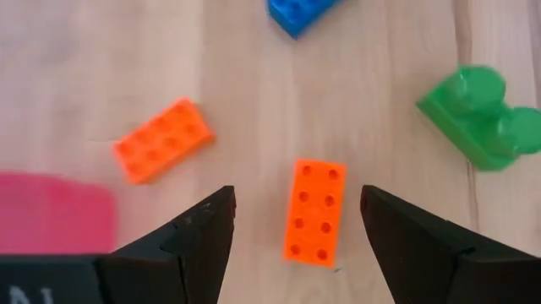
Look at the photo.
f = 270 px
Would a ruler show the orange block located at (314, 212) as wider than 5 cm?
No.

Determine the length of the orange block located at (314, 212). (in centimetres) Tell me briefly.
Measured end to end, the orange block located at (314, 212) is approximately 6.3 cm.

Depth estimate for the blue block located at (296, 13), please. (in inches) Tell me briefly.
The blue block located at (296, 13) appears at a camera distance of 7.4 in.

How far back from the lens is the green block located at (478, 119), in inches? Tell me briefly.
In this image, the depth of the green block located at (478, 119) is roughly 6.3 in.

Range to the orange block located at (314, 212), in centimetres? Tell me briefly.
In this image, the depth of the orange block located at (314, 212) is roughly 16.8 cm.

